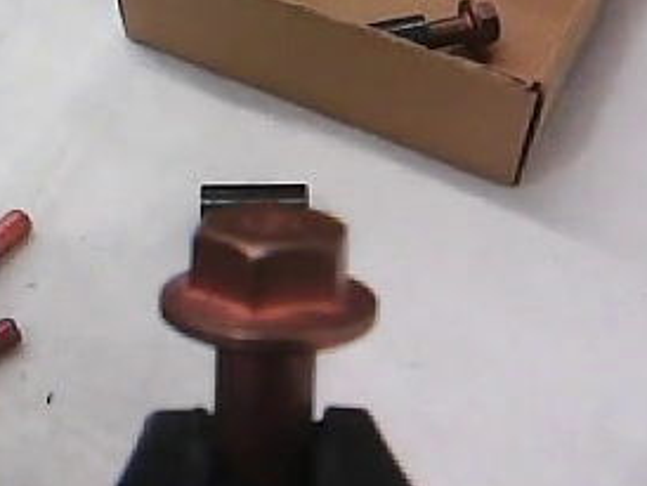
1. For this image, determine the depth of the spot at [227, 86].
about 38.6 centimetres
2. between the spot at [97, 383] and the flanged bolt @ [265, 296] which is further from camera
the spot at [97, 383]
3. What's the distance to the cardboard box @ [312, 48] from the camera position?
about 35.3 centimetres
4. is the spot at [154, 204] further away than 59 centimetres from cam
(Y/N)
N
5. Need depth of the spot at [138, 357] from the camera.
about 33.5 centimetres
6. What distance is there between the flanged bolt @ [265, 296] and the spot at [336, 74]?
about 26.7 centimetres
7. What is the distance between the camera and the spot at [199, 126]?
about 37.7 centimetres
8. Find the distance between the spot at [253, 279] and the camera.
about 9.7 centimetres
